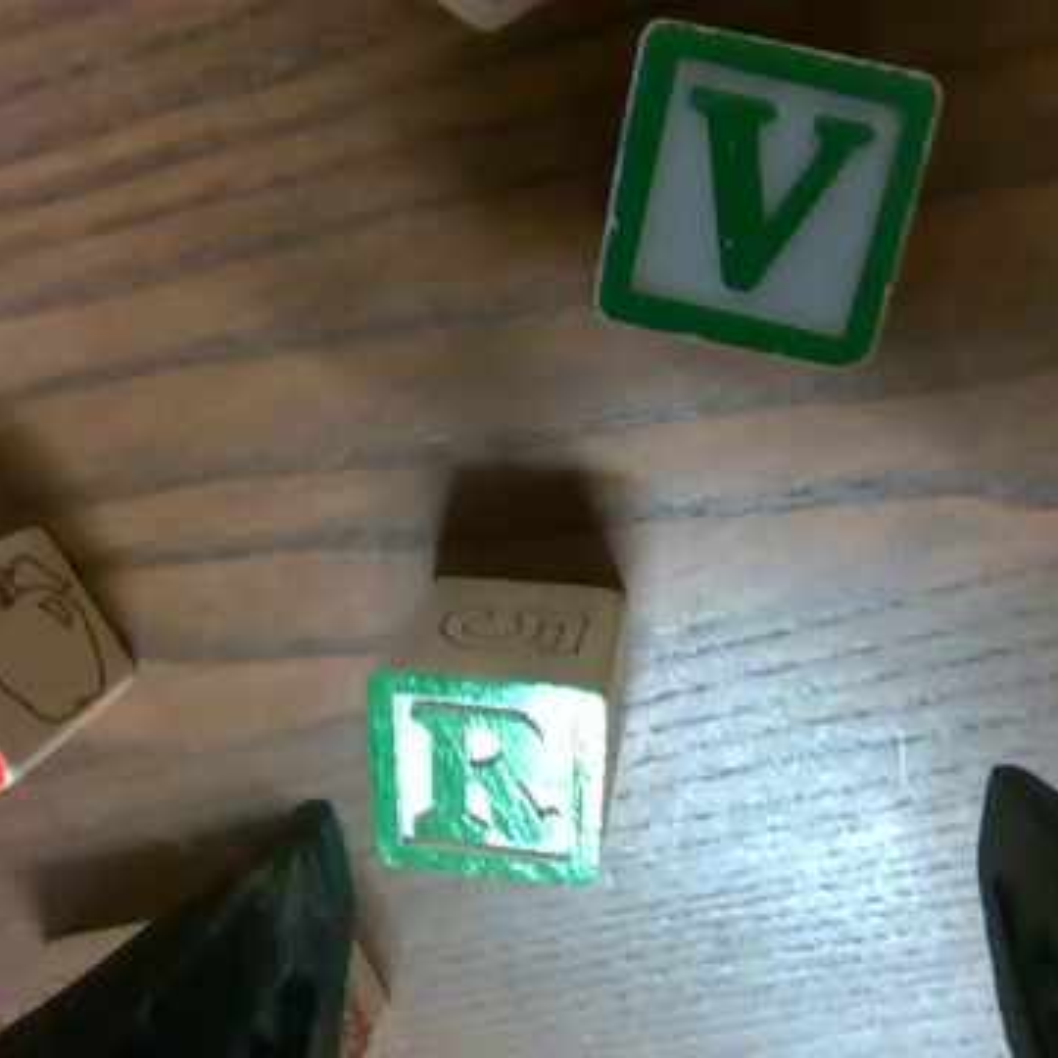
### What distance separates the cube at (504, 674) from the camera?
11.8 cm

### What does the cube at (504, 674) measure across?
2.9 cm

